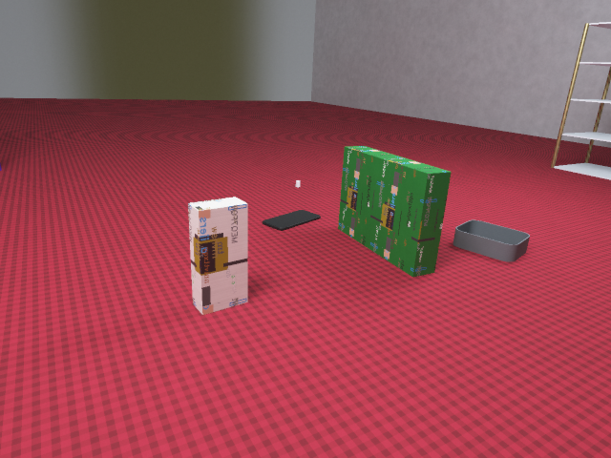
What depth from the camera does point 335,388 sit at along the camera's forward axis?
0.55 meters

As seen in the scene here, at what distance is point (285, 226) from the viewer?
42.77 inches

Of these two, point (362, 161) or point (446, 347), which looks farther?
point (362, 161)

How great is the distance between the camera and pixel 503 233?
106.3 cm

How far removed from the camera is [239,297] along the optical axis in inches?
28.58

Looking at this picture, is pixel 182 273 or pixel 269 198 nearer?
pixel 182 273

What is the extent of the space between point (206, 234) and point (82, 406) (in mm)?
273

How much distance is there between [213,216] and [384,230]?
0.42 metres

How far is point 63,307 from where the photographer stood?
27.47 inches

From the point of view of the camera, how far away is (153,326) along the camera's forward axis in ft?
2.16

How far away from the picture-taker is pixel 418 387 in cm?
55.7

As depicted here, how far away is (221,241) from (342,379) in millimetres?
274

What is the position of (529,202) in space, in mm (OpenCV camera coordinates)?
(749, -88, 1444)

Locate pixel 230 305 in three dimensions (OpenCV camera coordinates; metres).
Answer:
(-0.125, 0.128, 0.721)

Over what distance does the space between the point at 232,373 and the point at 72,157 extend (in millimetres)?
1559

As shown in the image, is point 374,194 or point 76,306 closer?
point 76,306

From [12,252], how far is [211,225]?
51.7 cm

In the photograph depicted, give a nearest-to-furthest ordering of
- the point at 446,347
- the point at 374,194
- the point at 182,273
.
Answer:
the point at 446,347 → the point at 182,273 → the point at 374,194

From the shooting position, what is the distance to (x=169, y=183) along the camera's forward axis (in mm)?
1459

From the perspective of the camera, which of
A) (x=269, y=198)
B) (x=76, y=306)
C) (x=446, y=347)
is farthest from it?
(x=269, y=198)

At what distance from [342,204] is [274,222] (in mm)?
180

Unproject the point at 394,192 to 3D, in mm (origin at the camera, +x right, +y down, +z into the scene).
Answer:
(183, -75, 885)

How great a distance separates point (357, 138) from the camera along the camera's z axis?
2.69 meters
